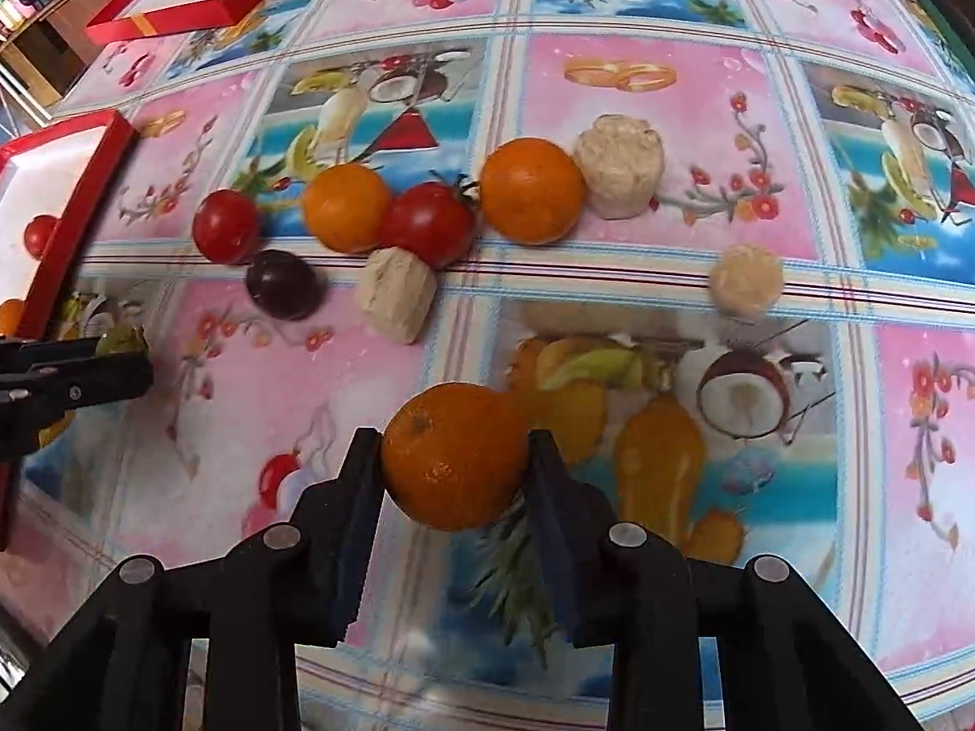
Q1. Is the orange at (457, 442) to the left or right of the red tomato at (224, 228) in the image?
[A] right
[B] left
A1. A

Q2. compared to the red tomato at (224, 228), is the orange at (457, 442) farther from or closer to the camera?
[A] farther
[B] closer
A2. B

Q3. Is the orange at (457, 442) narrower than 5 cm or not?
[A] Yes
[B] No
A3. A

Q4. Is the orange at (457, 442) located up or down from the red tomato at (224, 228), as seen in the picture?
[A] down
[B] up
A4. A

